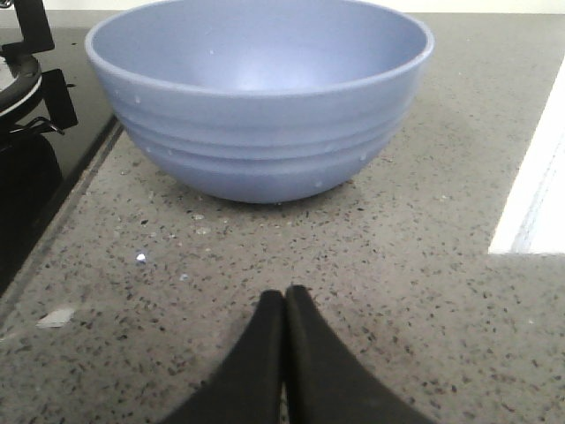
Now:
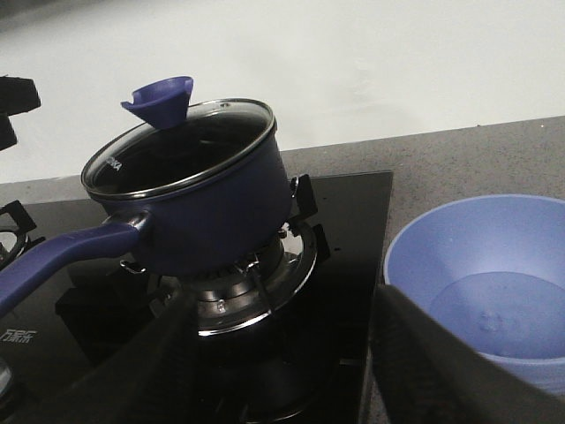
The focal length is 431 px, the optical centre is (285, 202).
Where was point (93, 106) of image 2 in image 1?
out of view
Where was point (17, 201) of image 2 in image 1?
out of view
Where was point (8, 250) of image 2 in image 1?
out of view
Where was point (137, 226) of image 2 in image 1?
out of view
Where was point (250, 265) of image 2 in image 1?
out of view
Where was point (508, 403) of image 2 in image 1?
on the gripper
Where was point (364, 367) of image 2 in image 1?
[61, 195]
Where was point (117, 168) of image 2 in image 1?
out of view
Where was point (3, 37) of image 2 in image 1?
out of view
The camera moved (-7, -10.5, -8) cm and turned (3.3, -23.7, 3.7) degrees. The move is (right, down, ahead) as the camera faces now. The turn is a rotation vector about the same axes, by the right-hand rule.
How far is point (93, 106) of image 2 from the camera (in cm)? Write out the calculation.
Match in image 1: out of view, so can't triangulate
Estimated depth ≈ 70.8 cm
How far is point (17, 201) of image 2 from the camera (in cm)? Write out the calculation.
Match in image 1: out of view, so can't triangulate
Estimated depth ≈ 63.7 cm
